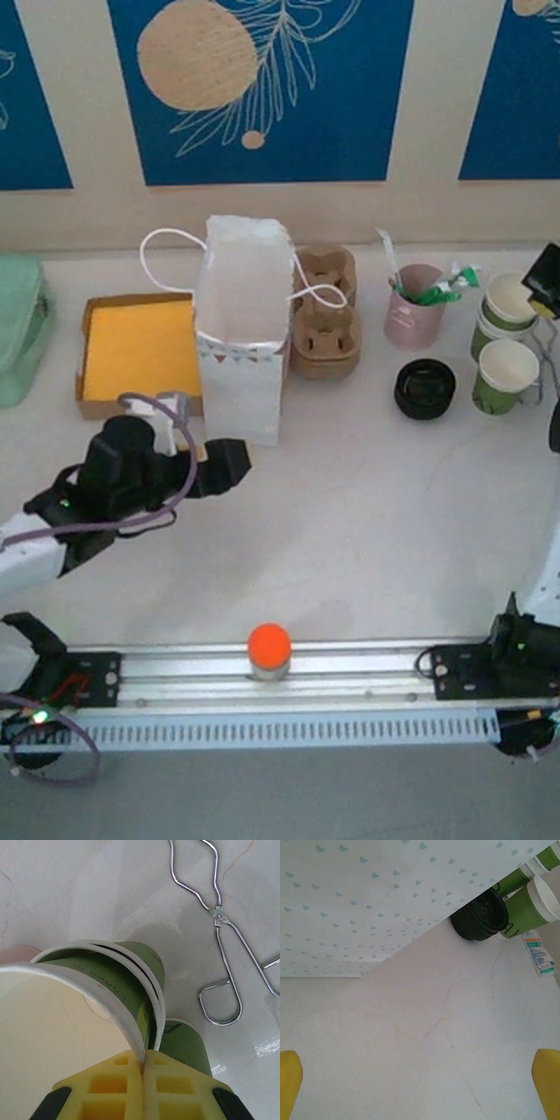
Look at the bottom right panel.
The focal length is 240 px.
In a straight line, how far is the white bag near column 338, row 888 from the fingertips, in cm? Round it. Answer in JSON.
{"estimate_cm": 9}
